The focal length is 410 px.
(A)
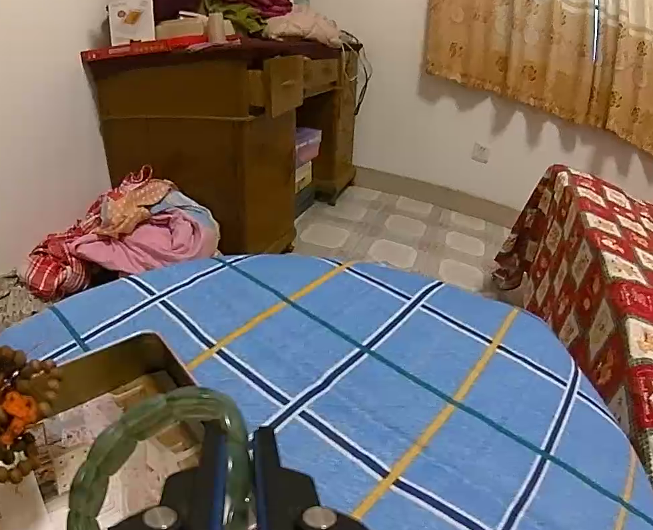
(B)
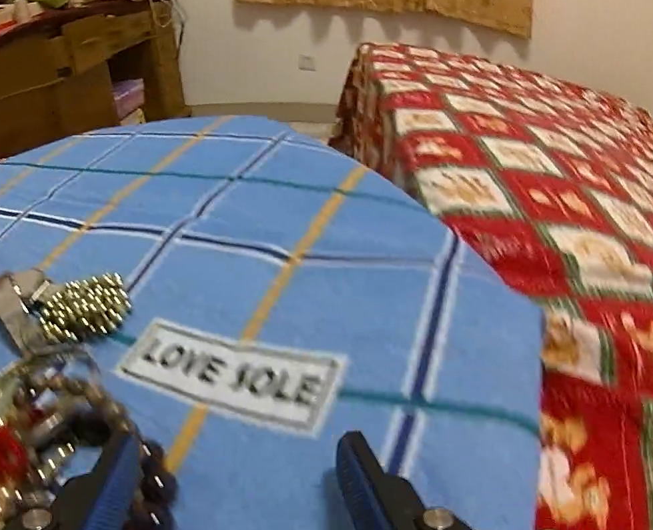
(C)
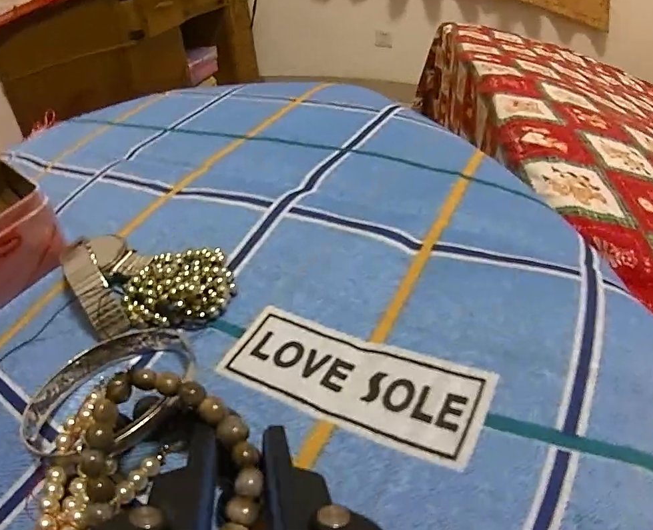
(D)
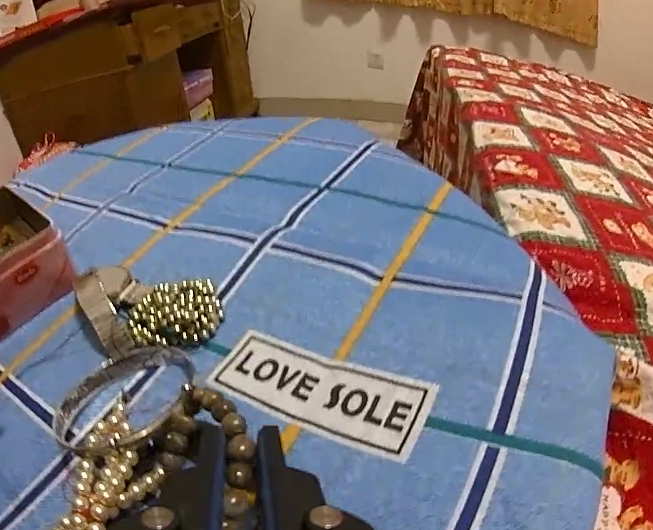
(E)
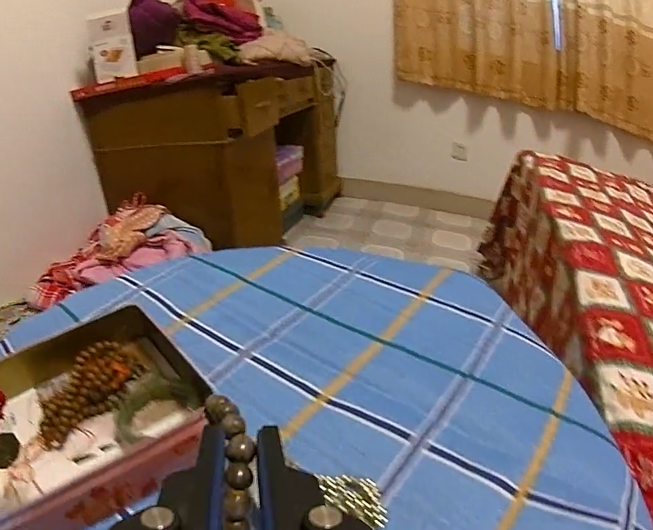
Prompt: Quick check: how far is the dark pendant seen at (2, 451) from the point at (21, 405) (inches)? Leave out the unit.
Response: 5.8

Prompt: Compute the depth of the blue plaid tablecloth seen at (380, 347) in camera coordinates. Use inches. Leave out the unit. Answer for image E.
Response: 13.0

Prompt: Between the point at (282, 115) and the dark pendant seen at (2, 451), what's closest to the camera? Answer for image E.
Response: dark pendant seen at (2, 451)

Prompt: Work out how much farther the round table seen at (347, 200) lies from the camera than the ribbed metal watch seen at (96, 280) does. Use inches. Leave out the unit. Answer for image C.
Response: 2.4

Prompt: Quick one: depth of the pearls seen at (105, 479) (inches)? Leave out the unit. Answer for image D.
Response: 4.6

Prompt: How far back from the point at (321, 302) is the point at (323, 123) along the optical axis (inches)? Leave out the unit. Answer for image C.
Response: 5.3

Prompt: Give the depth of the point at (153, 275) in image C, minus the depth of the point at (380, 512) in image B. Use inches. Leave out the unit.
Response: 3.8

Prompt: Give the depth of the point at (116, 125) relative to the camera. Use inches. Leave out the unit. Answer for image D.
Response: 44.0

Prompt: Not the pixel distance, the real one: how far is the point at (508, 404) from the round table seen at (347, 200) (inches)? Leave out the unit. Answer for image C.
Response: 5.4

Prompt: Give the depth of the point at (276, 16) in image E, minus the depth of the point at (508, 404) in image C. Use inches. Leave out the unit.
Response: 70.9

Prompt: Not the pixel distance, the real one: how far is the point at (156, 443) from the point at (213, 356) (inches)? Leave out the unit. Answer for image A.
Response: 3.3

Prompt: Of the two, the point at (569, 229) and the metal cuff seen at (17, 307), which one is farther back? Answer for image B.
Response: point at (569, 229)

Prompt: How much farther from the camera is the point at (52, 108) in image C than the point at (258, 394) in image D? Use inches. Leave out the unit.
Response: 35.9

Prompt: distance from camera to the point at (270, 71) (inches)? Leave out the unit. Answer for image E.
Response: 50.9

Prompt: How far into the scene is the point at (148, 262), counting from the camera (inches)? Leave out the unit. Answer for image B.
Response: 8.6

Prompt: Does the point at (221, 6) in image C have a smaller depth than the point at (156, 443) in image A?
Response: no

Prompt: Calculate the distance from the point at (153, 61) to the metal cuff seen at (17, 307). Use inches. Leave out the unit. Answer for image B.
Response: 71.5

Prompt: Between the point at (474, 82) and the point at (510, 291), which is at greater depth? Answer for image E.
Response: point at (474, 82)

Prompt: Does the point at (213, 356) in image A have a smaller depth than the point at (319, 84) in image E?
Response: yes

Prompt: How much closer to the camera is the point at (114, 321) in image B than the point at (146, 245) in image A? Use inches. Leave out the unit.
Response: 34.3

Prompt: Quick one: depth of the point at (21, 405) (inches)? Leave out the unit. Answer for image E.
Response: 9.8

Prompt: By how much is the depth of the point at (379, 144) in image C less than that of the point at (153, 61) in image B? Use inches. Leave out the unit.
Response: 51.8

